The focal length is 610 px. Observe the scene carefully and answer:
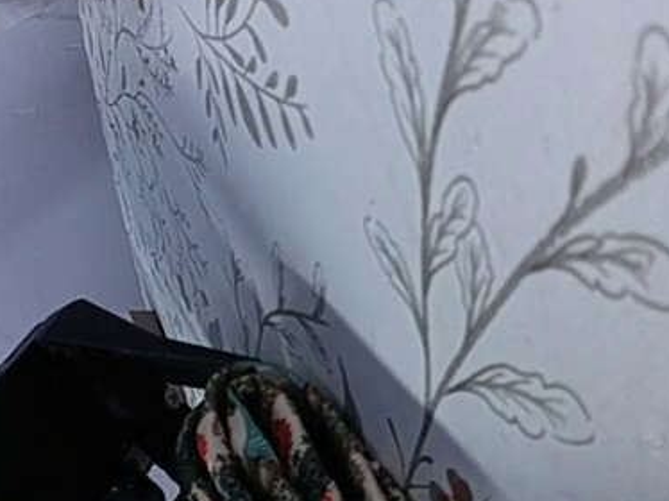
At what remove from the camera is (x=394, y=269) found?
7.2 centimetres

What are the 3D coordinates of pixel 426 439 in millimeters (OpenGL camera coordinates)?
(12, -24, -76)

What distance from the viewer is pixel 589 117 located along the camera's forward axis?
0.129ft

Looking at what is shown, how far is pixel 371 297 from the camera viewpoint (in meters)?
0.080

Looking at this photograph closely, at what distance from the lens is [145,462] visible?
18.0 centimetres

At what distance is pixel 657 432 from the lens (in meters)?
0.039

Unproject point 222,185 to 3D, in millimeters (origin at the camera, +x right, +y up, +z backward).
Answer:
(-25, 15, -137)

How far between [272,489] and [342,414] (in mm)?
23

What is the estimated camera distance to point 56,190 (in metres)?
0.489

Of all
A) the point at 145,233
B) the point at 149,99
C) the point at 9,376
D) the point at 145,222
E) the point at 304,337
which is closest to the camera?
the point at 304,337

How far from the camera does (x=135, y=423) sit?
175 mm

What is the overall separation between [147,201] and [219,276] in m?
0.132

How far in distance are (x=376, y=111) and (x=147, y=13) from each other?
0.129 m

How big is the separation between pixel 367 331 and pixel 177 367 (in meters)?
0.070

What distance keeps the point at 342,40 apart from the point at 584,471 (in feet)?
0.171

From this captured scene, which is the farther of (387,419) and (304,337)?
(304,337)

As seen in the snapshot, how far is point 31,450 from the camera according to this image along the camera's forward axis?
0.492 feet

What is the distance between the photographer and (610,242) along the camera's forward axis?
0.040m

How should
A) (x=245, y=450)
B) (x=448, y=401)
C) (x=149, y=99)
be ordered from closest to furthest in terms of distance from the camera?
(x=448, y=401) → (x=245, y=450) → (x=149, y=99)

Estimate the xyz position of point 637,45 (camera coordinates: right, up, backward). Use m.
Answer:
(0.019, 0.013, -0.034)

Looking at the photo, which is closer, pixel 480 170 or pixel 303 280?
pixel 480 170

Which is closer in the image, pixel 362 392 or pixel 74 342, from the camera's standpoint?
pixel 362 392

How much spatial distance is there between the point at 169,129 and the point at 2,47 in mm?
351
